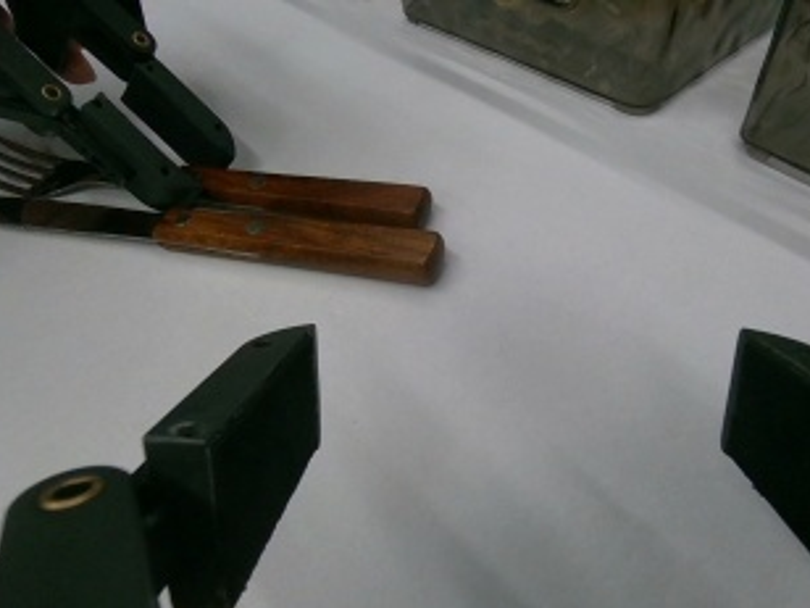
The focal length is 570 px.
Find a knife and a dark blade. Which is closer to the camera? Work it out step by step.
Knife: at (385, 253), depth ≈ 16.5 cm
Dark blade: at (14, 211), depth ≈ 20.8 cm
Compare the depths: 16.5 < 20.8
Closer: knife
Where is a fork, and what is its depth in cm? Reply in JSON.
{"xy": [17, 169], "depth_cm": 22.7}
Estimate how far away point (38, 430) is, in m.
0.151
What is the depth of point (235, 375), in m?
0.075
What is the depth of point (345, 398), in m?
0.148
